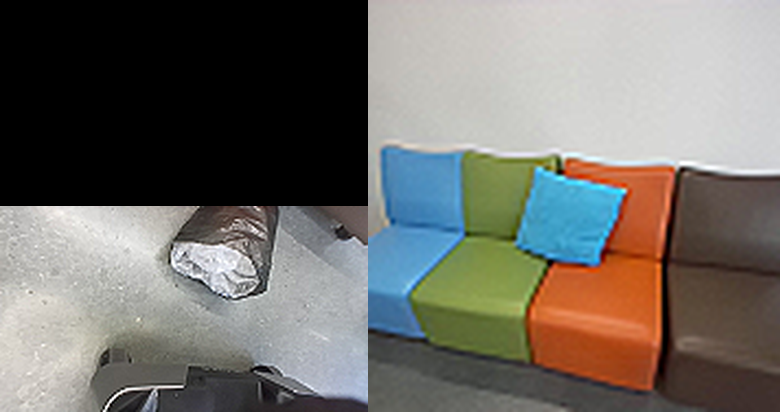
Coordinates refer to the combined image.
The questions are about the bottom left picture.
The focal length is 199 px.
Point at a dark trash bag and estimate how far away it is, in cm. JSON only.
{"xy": [235, 231], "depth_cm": 51.8}
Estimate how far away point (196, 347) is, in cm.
73.0
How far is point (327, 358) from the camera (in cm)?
107.6
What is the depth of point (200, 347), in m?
0.738
